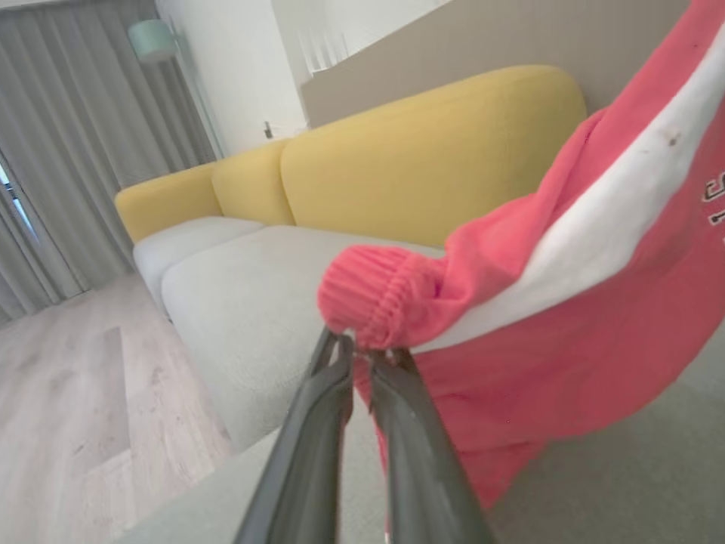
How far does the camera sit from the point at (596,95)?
0.81 metres.
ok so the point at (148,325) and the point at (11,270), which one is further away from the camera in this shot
The point at (11,270).
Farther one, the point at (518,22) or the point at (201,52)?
The point at (201,52).
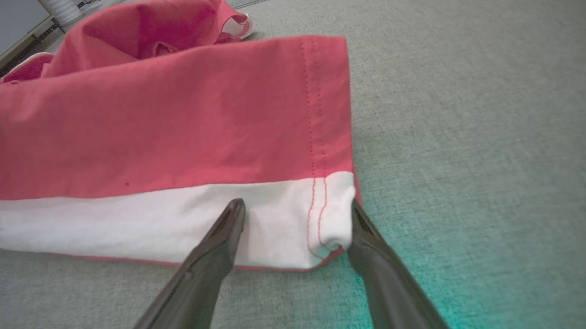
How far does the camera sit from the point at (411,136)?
0.12 metres.
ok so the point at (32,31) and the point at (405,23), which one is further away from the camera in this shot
The point at (32,31).
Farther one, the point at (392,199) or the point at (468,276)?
The point at (392,199).
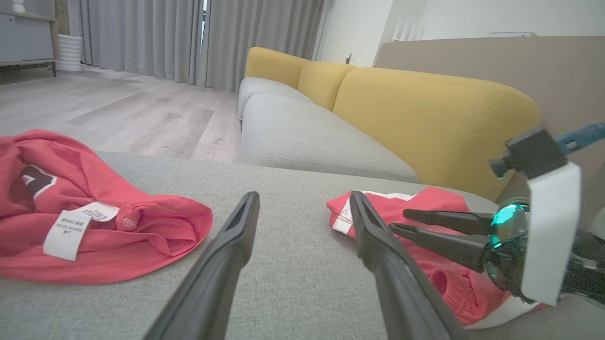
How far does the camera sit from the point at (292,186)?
0.37 metres.
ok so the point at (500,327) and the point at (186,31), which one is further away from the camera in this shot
The point at (186,31).
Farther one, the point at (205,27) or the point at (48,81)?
The point at (205,27).
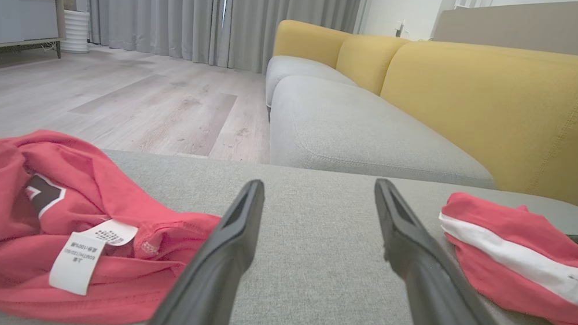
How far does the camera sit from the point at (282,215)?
0.30 metres.
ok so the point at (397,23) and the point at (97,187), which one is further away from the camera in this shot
The point at (397,23).
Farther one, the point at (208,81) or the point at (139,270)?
The point at (208,81).
